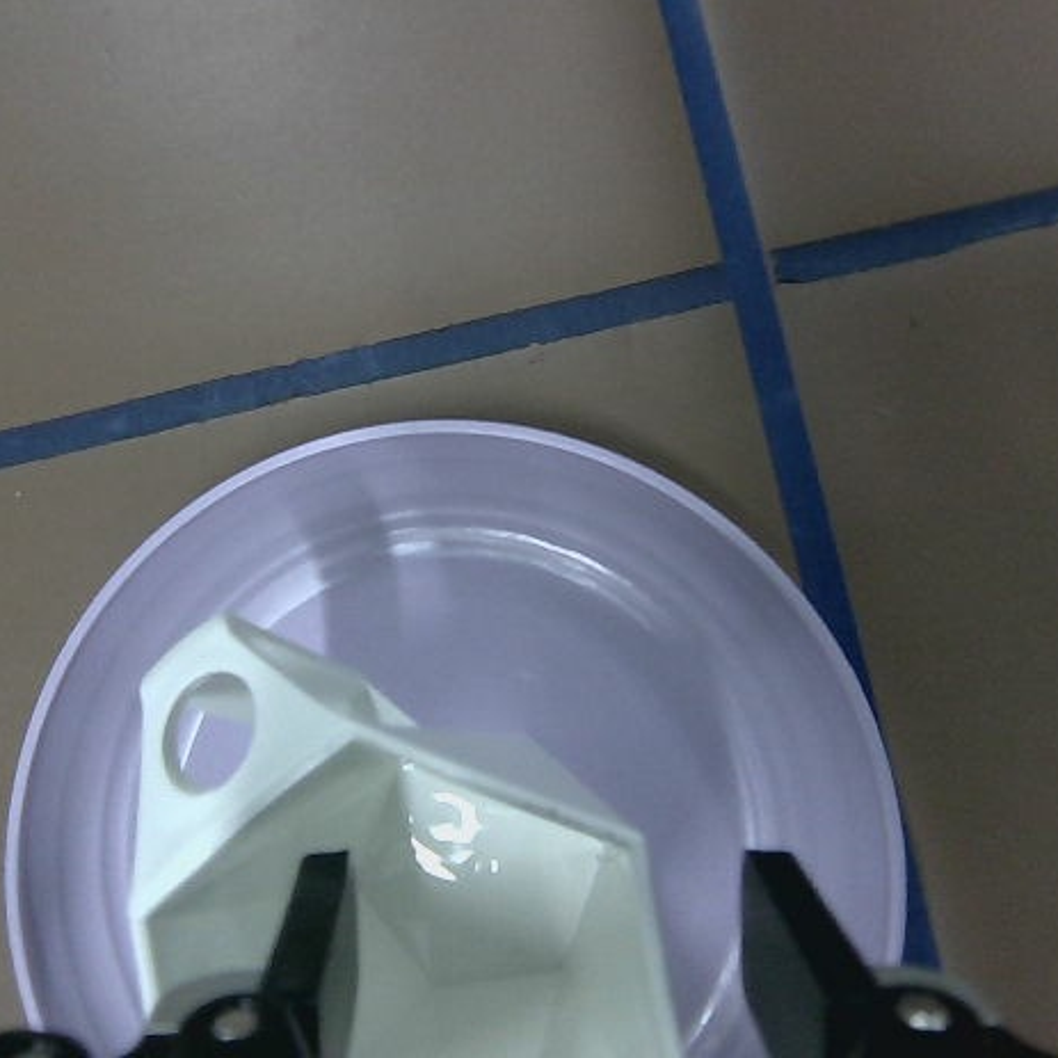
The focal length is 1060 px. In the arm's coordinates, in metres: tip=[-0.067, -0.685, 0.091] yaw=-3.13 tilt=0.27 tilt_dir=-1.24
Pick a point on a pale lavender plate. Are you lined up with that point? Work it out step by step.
Pale lavender plate: at (519, 579)
Where the gripper would land: (560, 878)
Gap right in the picture ≈ -0.009 m
Gap up in the picture ≈ 0.055 m
Picture right, in the arm's axes = (cos(yaw), sin(yaw)) = (cos(-3.13), sin(-3.13)) = (-1.000, -0.012)
Picture up, in the arm's axes = (-sin(yaw), cos(yaw)) = (0.012, -1.000)
Move = gap right · picture right + gap up · picture up = -0.009 · (-1.000, -0.012) + 0.055 · (0.012, -1.000) = (0.010, -0.055) m
New position = tip + move = (-0.067, -0.685) + (0.010, -0.055) = (-0.057, -0.740) m
Distance to move = √(0.010² + (-0.055)²) = 0.056 m
Lined up (within 0.02 m)? 0.056 ≥ 0.02, so no
